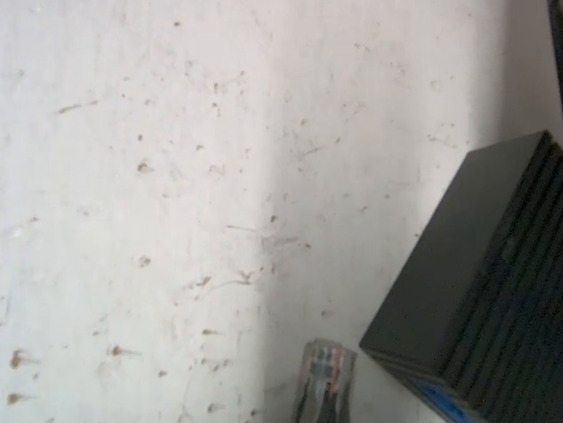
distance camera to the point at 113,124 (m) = 0.097
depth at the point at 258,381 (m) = 0.101
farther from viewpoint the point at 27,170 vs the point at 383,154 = point at 383,154
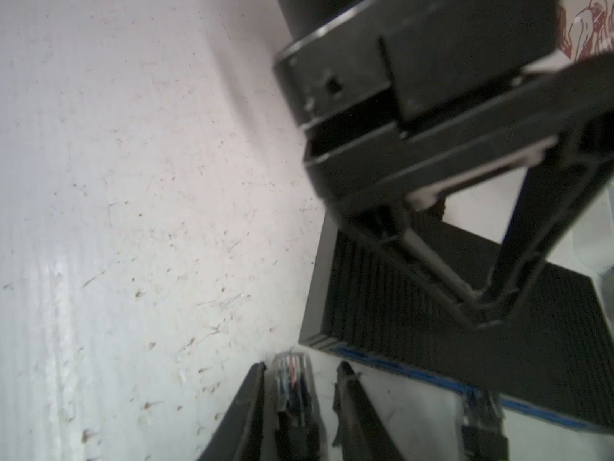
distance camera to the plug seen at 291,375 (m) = 0.103
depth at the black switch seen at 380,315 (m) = 0.100
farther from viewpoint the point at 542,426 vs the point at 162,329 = point at 542,426
